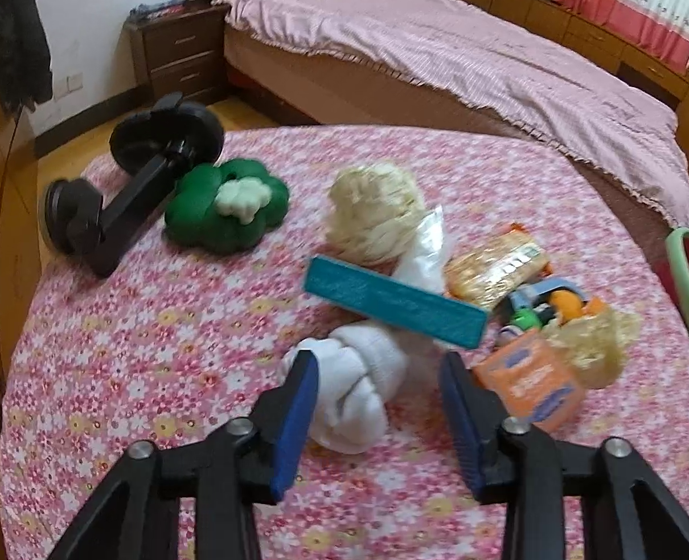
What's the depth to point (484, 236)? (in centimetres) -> Roughly 26.2 centimetres.
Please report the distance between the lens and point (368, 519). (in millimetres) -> It's about 139 millimetres away.
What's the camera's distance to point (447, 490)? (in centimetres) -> Point (447, 490) sits about 14.7 centimetres away.
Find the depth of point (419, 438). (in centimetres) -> Estimated at 16.5 centimetres.
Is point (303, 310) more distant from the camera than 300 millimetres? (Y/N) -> N.
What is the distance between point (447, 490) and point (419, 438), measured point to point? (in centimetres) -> I'd say 3.2 centimetres.
